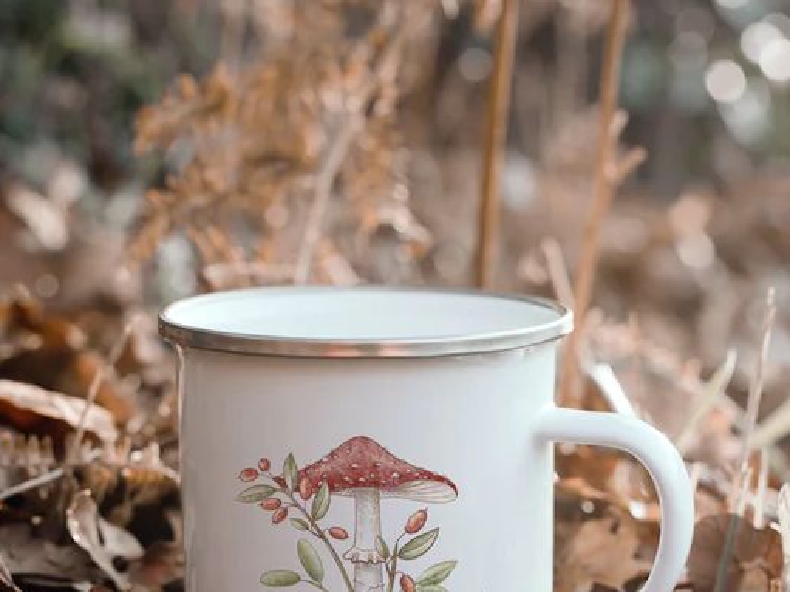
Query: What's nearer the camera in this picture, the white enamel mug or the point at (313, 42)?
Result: The white enamel mug
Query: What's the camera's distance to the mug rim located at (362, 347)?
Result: 383 mm
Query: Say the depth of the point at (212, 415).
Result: 404 mm
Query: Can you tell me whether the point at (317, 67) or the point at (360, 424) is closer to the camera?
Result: The point at (360, 424)
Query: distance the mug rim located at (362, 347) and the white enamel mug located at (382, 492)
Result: 32 mm
